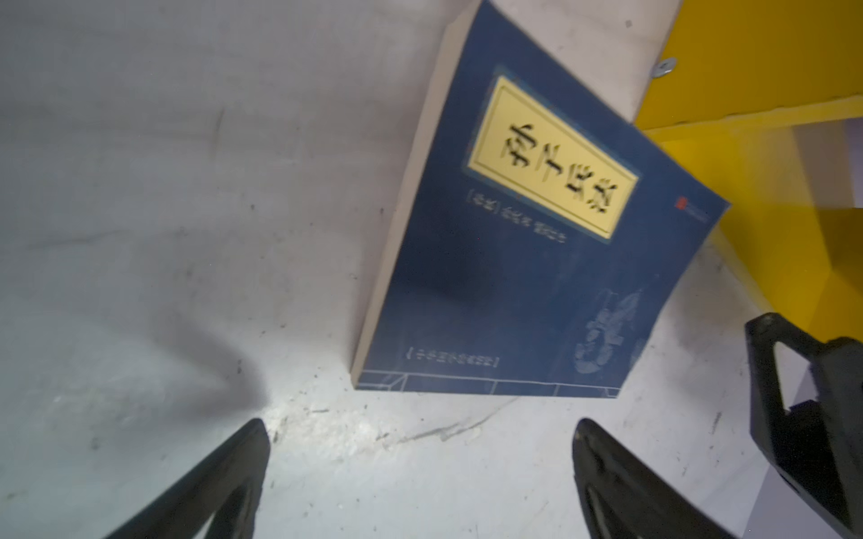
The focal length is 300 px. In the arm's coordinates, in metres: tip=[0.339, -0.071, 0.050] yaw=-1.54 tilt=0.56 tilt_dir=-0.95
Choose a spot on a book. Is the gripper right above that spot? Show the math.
Book: at (553, 223)
Where the gripper would land: (388, 394)
Offset right in the image ≈ 0.074 m
Offset up in the image ≈ 0.061 m
Image right, in the arm's axes = (cos(yaw), sin(yaw)) = (cos(-1.54), sin(-1.54)) = (0.031, -1.000)
Image up, in the arm's axes = (-sin(yaw), cos(yaw)) = (1.000, 0.031)
Move = offset right * image right + offset up * image up = 0.074 * (0.031, -1.000) + 0.061 * (1.000, 0.031) = (0.063, -0.072) m
Goal = tip + move = (0.339, -0.071) + (0.063, -0.072) = (0.402, -0.143) m
Length of the move = sqrt(0.063^2 + (-0.072)^2) = 0.096 m
Lined up (within 0.02 m)? 0.096 >= 0.02, so no
